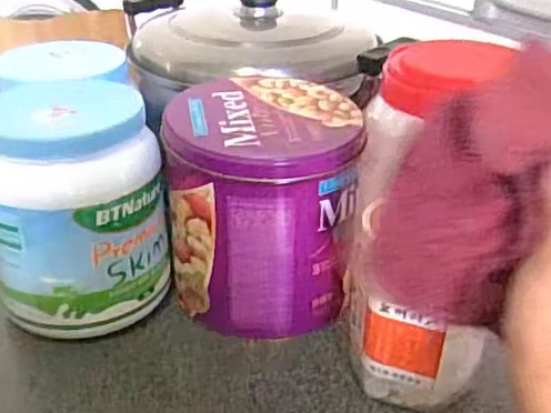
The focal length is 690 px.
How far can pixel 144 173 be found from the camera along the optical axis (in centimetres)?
49.9

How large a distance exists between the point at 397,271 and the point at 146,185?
197 mm

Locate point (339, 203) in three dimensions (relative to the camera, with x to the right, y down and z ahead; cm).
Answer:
(4.6, -0.2, 50.2)

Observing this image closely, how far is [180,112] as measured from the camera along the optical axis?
1.683 ft

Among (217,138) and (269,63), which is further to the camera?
(269,63)

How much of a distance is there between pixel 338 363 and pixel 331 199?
12.5 cm

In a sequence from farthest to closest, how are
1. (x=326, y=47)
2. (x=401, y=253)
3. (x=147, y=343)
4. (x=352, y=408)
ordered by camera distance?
1. (x=326, y=47)
2. (x=147, y=343)
3. (x=352, y=408)
4. (x=401, y=253)

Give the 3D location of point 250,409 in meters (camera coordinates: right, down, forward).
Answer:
(-0.017, 0.140, 0.476)

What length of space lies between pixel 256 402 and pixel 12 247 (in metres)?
0.204

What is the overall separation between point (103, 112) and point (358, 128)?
0.186 meters

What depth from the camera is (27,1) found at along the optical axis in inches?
47.42

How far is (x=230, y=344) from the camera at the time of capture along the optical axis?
528mm

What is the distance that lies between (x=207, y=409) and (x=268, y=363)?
0.202 feet

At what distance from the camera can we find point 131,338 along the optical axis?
1.749 ft

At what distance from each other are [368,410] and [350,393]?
0.019 m

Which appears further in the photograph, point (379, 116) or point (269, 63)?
point (269, 63)

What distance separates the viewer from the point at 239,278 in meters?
0.504

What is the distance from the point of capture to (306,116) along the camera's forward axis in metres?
0.517

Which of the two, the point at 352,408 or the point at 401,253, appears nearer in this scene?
the point at 401,253

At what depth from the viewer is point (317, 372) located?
1.669ft

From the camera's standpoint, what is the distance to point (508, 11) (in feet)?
3.809

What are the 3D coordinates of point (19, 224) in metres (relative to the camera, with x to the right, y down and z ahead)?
(-0.176, 0.013, 0.468)

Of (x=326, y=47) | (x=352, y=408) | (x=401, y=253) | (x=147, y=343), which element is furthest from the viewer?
(x=326, y=47)
